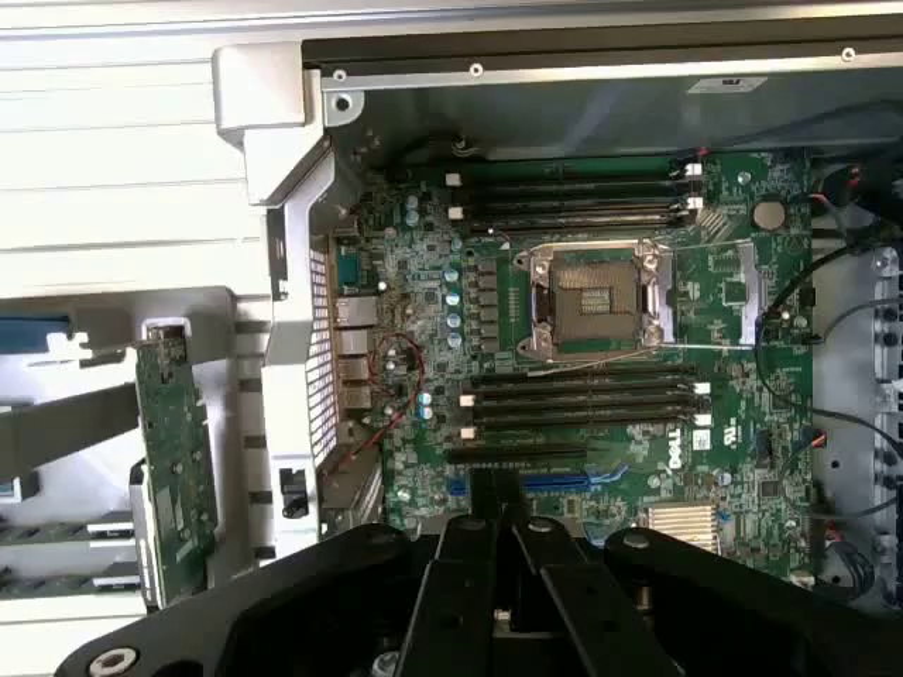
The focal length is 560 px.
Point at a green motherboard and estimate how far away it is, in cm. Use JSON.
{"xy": [502, 267], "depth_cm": 36.1}
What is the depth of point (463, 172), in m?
0.352
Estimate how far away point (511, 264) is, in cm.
36.1
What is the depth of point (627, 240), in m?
0.359
